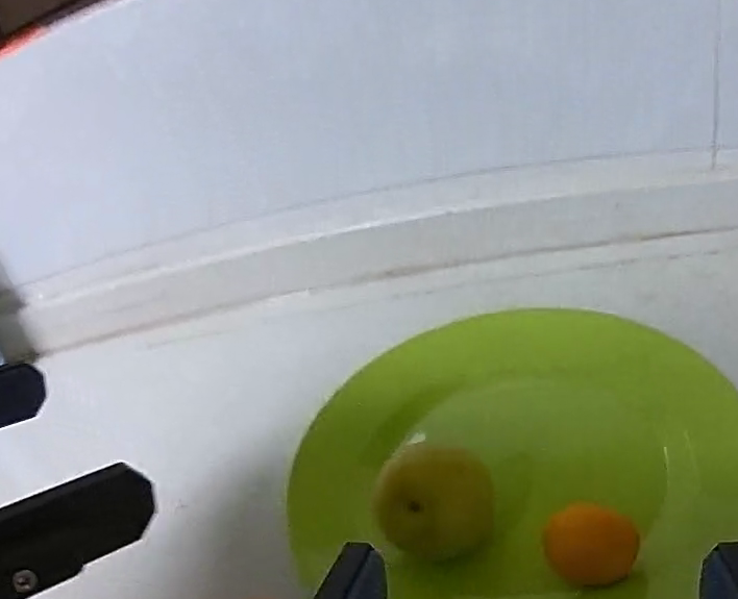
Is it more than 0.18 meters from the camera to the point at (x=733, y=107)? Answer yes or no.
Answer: Yes
